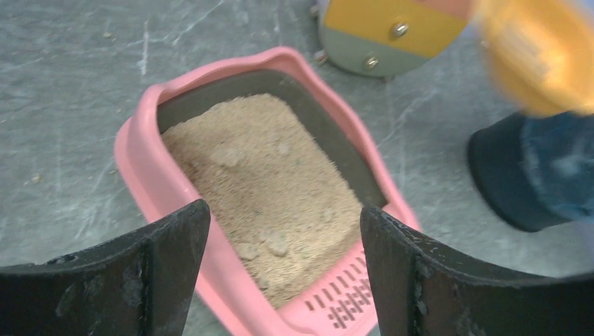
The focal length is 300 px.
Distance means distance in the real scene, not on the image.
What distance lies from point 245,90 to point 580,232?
761mm

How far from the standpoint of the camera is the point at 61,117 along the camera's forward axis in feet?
1.21

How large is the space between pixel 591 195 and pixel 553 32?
1.102 feet

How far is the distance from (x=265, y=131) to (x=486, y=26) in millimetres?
307

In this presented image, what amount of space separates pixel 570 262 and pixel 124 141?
2.659ft

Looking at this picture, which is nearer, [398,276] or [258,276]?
[398,276]

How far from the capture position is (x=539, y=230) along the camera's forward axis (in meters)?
0.60

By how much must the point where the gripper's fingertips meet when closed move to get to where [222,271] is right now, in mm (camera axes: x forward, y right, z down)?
(125, -61, 75)

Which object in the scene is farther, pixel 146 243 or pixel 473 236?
pixel 473 236

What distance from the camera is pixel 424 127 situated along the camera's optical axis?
0.60 m

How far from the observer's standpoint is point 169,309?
0.336 feet

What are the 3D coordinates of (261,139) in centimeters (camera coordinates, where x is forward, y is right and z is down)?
(43.4, -4.9, -4.4)

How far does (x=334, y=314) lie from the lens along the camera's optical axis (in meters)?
0.32

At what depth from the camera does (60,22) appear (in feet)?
1.37

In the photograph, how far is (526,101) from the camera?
197mm

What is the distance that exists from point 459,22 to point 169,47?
452 mm

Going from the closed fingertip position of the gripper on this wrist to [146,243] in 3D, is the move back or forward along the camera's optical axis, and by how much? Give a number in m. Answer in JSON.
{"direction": "back", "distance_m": 0.061}

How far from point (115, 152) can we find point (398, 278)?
1.058 feet

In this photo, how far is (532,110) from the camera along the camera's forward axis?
201mm

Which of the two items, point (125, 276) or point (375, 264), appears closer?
point (125, 276)

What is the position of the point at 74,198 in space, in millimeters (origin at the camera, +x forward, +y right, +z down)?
(340, -252, 32)

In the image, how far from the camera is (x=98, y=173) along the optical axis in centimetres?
35.9

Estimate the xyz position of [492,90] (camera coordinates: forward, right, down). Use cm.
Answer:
(75.0, 49.1, -19.9)

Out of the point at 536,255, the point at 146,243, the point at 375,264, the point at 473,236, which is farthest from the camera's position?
the point at 536,255

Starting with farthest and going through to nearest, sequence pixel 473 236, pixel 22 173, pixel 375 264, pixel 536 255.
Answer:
pixel 536 255, pixel 473 236, pixel 22 173, pixel 375 264

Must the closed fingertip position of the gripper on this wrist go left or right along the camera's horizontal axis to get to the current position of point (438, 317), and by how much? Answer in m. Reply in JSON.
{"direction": "right", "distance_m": 0.038}

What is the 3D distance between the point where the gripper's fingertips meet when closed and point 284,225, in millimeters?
259
